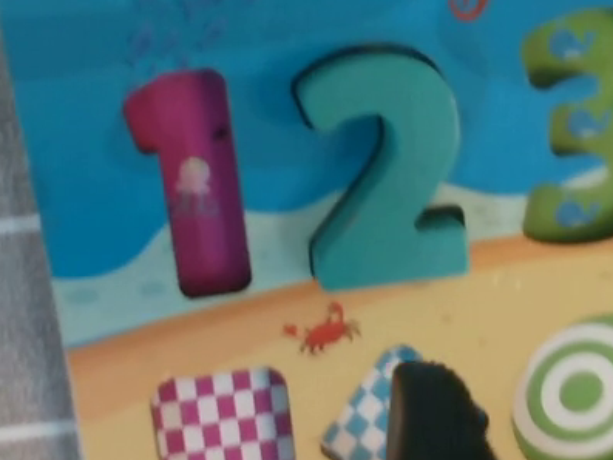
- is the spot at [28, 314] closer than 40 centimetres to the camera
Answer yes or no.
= yes
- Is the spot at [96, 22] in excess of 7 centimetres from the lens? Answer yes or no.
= yes
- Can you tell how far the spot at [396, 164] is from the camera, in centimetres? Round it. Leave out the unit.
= 16
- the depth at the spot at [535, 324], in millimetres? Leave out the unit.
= 181
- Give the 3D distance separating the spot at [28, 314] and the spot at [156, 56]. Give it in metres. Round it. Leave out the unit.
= 0.06
